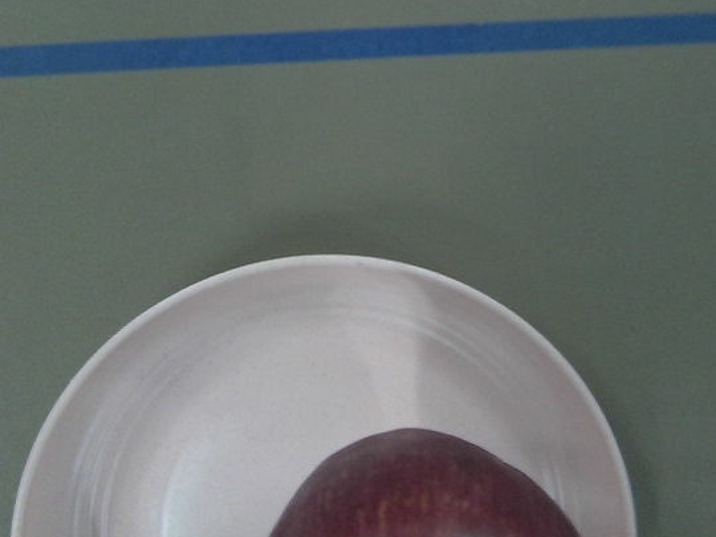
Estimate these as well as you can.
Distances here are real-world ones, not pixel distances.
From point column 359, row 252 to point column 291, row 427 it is 7.3 cm.
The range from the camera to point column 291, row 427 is 24.0 cm.
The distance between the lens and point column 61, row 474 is 23.0 cm.
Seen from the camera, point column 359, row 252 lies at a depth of 24.2 cm.
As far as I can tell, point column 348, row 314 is 23.1 cm from the camera.
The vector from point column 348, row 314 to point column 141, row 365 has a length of 7.8 cm.
